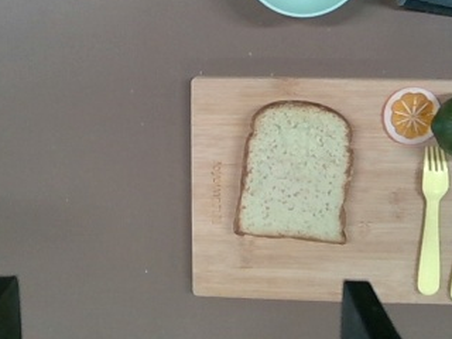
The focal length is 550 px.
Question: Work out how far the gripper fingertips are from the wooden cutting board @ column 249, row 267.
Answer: 44.3 cm.

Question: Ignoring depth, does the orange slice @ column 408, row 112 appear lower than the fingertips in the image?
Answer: No.

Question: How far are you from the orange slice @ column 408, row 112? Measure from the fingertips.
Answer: 42.9 cm.

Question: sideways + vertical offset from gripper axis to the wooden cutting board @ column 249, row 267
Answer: Right by 4.3 cm, then down by 17.5 cm.

